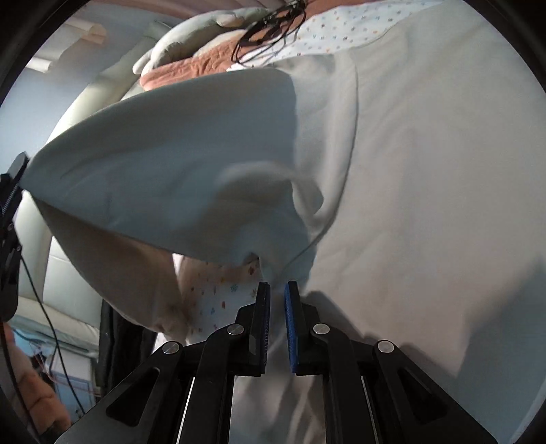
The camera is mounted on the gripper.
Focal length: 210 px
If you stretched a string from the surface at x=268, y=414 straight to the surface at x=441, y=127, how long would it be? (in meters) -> I'd say 0.224 m.
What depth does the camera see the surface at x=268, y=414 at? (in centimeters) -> Close to 10.5 cm.
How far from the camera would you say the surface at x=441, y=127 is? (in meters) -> Roughly 0.090 m.
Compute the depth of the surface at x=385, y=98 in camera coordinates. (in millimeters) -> It's roughly 128 mm from the lens.
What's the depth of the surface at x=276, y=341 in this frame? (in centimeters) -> The surface at x=276, y=341 sits about 12.8 cm away.
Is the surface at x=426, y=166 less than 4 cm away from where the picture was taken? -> No
